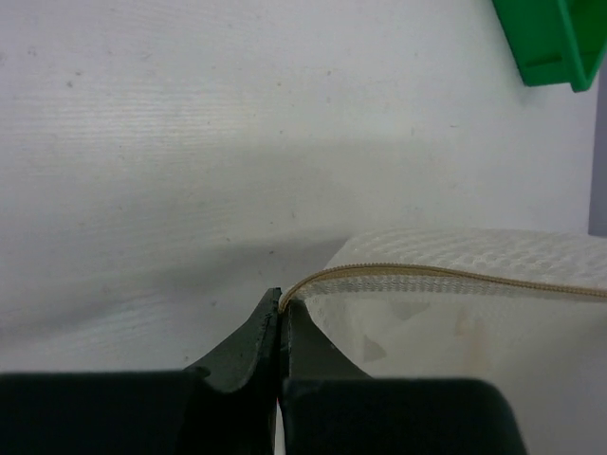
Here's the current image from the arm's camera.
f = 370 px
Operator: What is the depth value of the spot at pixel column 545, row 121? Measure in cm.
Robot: The camera is 47.9 cm from the spot at pixel column 545, row 121.
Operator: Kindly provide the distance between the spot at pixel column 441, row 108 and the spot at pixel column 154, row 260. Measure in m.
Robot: Around 0.285 m, point to point.
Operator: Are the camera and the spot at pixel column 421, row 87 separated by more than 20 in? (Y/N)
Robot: N.
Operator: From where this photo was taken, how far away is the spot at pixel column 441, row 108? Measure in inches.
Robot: It's 13.6 in away.
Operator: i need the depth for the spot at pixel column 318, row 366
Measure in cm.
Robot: Looks like 7.4 cm.
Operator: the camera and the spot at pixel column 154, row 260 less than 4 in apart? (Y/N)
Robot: N.
